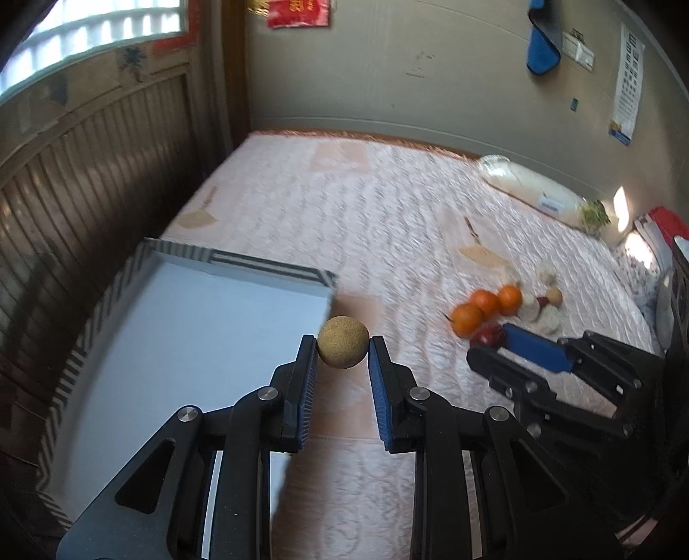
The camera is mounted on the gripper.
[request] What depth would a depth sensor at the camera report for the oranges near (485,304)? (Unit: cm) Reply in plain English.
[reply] Measured from the camera, the oranges near (485,304) is 23.1 cm away.
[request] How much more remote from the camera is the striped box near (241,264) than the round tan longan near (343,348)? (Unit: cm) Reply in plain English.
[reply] The difference in camera distance, the striped box near (241,264) minus the round tan longan near (343,348), is 12.7 cm.
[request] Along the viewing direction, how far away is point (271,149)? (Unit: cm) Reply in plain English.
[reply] The distance between the lens and point (271,149) is 47.2 cm.
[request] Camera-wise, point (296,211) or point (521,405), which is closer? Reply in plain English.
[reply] Of point (296,211) and point (521,405), the one in front from the camera's view is point (521,405).
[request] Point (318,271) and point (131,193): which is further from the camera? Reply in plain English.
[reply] Of the pair point (318,271) and point (131,193), the one farther out is point (131,193).
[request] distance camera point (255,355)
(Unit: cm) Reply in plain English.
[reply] The range from the camera to point (255,355) is 21.0 cm.
